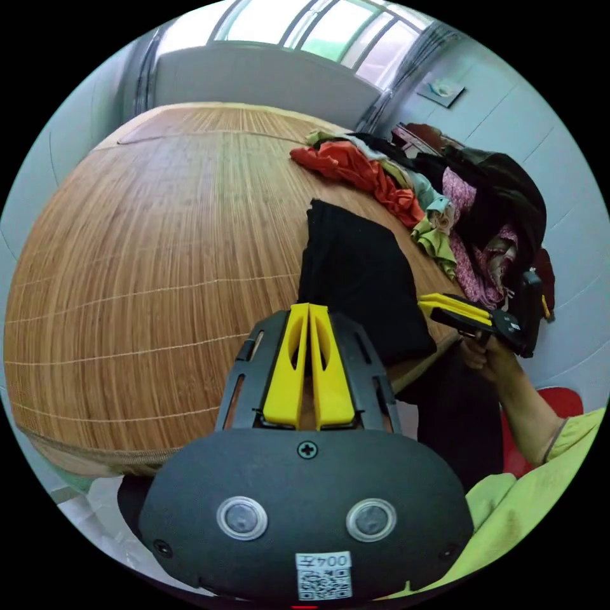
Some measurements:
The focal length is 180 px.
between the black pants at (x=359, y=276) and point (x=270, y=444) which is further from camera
The black pants at (x=359, y=276).
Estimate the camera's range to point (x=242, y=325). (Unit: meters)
0.204 m.
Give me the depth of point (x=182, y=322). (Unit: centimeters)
17.8 cm.
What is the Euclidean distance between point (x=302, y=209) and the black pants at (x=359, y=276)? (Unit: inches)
7.3 in.
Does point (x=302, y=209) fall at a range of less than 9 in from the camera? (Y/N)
N.
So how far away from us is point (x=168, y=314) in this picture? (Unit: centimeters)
17.3 cm.
